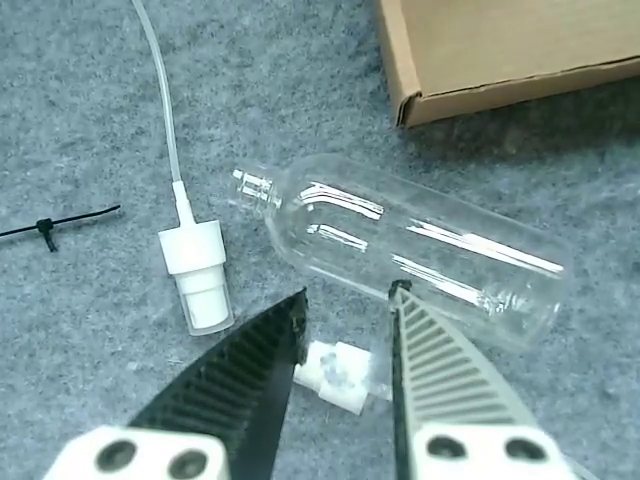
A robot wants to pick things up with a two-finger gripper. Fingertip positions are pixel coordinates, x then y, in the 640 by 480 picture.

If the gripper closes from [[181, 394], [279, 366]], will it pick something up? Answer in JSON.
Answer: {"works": false, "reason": "misses"}

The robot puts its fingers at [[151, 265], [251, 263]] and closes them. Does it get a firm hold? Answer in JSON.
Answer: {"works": true}

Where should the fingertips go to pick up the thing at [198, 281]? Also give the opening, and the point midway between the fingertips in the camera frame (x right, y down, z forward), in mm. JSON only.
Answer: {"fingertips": [[150, 264], [255, 250]], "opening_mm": 44, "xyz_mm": [-46, 7, 178]}

